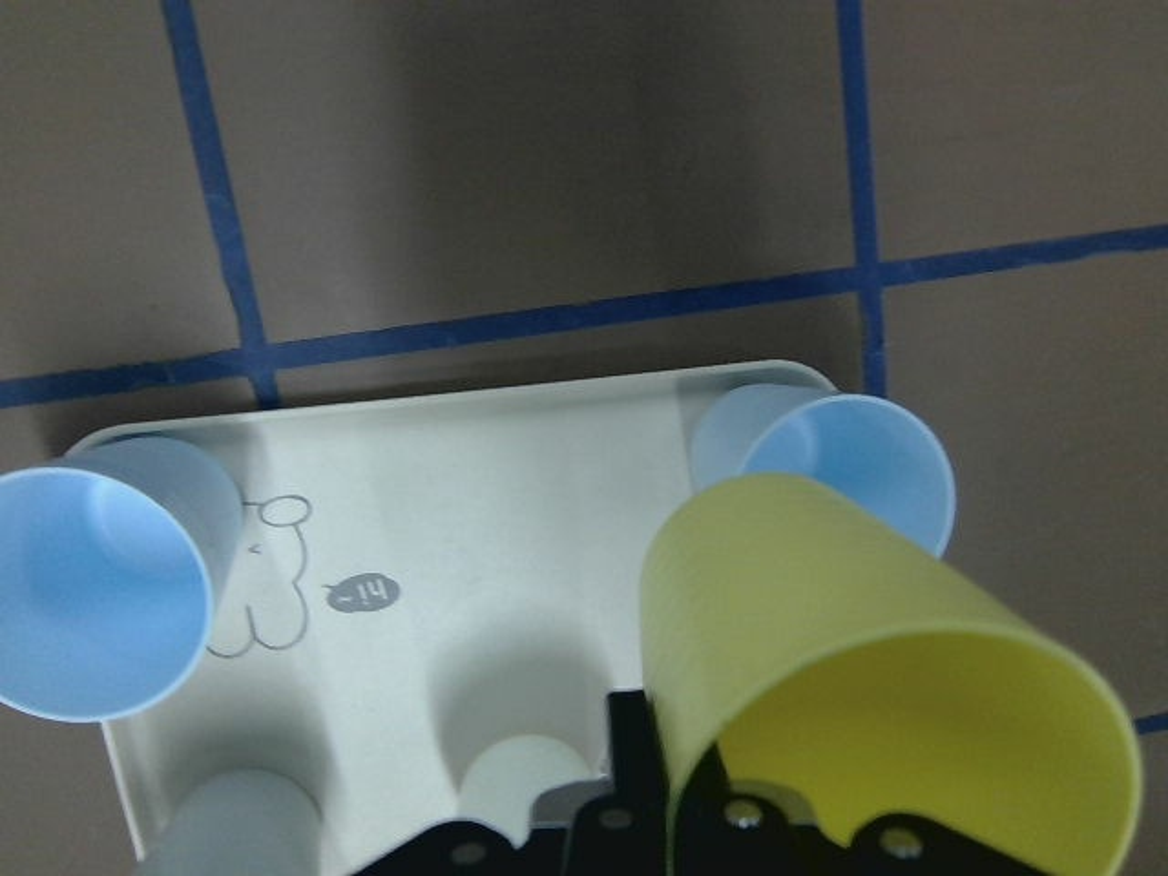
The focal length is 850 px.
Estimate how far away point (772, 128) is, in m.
0.322
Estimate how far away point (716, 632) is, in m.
0.140
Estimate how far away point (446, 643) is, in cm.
34.7
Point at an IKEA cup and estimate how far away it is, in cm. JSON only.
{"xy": [862, 446], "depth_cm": 30.4}
